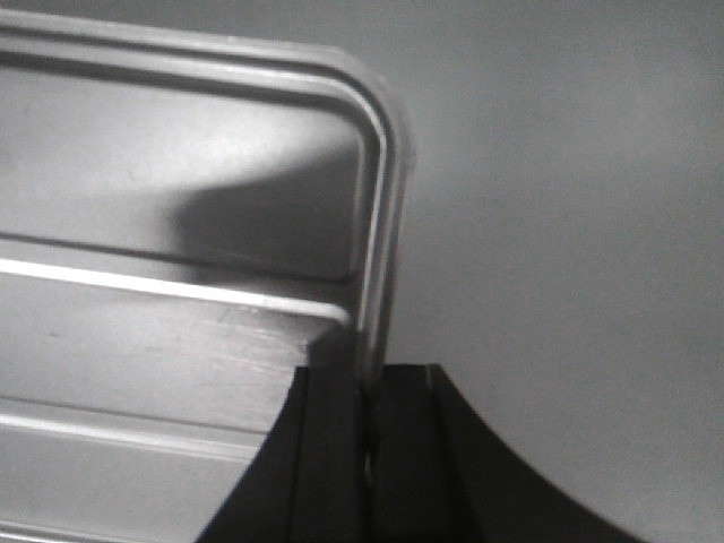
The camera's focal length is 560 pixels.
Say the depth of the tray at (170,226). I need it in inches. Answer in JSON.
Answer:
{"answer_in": 5.3}
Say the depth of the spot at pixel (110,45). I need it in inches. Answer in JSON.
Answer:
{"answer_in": 4.7}
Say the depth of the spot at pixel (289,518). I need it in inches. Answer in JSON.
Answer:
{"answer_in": 2.8}
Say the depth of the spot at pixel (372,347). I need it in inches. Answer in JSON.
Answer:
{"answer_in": 4.7}
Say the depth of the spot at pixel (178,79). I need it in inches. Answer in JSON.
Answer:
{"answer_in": 4.9}
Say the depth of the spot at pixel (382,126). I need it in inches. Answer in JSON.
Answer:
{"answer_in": 4.7}
